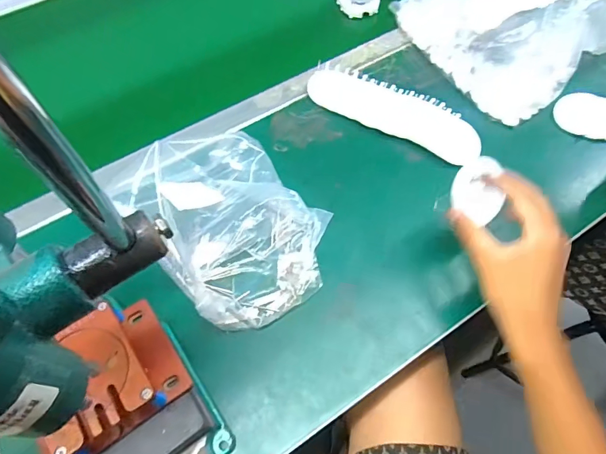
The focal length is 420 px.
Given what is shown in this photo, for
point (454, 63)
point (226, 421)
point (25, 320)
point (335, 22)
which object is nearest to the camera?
point (25, 320)

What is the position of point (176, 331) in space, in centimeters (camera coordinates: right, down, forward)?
(-12.4, 10.3, 41.0)

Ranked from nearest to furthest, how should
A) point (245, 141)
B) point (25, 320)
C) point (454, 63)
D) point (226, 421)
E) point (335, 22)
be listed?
point (25, 320) → point (226, 421) → point (245, 141) → point (454, 63) → point (335, 22)

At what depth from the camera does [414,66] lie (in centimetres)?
58.2

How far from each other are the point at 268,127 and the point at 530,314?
361mm

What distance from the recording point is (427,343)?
1.327ft

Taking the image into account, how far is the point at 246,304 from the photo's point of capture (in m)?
0.42

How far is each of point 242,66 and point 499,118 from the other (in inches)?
14.84

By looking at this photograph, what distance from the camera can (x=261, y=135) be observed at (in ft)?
1.73

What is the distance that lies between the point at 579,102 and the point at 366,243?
0.35 m

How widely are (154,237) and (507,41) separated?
52.6 cm

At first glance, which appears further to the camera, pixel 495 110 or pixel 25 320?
pixel 495 110

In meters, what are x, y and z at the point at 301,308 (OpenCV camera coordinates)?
(-0.001, 0.085, 0.431)

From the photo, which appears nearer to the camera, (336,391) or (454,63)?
(336,391)

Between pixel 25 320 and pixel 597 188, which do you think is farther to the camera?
pixel 597 188

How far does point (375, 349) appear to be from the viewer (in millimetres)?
405

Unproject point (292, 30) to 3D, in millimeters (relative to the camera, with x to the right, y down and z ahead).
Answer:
(-16, -317, 672)

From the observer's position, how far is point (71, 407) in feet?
0.72

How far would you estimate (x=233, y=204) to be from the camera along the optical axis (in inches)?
16.34

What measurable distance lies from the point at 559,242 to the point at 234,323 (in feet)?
0.98

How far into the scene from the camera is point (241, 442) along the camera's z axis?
0.37 m

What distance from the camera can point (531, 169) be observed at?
1.686 ft

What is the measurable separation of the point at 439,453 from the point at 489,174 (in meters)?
0.32
